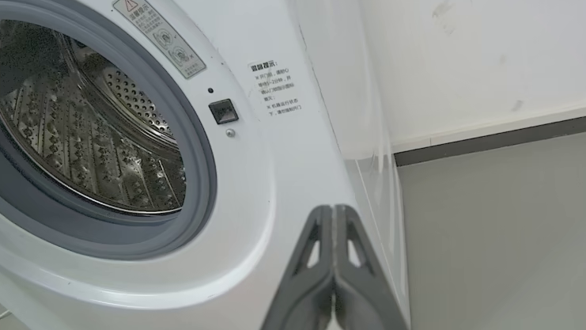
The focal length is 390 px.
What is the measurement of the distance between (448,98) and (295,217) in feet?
2.194

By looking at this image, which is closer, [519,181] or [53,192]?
[53,192]

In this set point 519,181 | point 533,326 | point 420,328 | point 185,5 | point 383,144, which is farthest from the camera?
point 519,181

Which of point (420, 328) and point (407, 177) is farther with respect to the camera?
point (407, 177)

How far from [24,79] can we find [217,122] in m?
0.433

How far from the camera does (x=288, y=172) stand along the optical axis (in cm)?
37.9

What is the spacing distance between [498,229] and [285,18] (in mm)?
651

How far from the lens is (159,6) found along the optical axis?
0.334 metres

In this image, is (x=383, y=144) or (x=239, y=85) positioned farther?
(x=383, y=144)

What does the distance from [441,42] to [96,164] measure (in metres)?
0.756

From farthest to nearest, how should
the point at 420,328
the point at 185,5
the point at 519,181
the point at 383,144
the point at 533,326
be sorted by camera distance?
the point at 519,181 → the point at 383,144 → the point at 420,328 → the point at 533,326 → the point at 185,5

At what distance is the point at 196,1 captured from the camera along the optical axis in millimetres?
308

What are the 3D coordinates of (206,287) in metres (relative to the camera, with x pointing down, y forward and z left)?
(0.166, 0.529, 0.118)

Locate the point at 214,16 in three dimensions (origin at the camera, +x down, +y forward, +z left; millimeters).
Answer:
(-113, 311, 59)

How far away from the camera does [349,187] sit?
37.8 centimetres

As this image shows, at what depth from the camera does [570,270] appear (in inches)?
24.00

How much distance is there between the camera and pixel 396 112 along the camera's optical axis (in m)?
0.970

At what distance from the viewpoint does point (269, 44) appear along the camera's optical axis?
1.032 feet

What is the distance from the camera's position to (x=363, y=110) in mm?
562

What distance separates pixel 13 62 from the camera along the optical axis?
59.5 centimetres

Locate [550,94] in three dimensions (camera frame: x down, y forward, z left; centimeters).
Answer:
(-16.6, 86.3, -59.5)

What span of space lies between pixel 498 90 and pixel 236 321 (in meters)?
0.766

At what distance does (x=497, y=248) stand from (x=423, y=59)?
450 mm
